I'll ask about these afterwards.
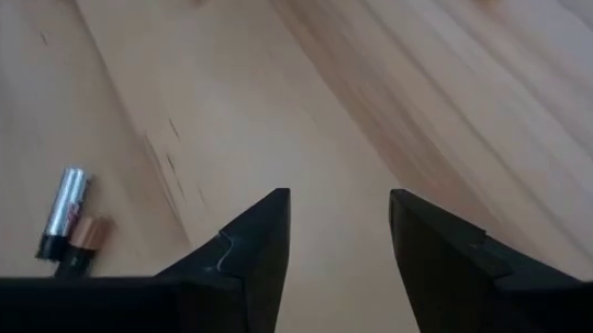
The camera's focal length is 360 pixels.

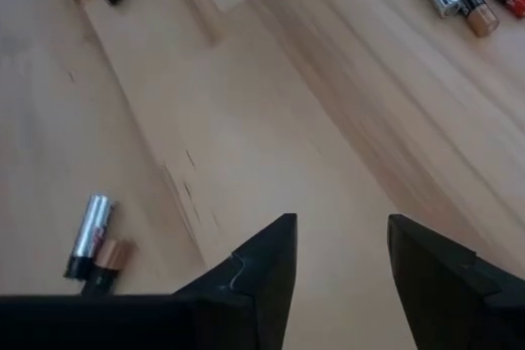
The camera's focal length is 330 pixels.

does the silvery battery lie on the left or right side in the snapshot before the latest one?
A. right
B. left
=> B
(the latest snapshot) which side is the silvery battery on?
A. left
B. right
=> A
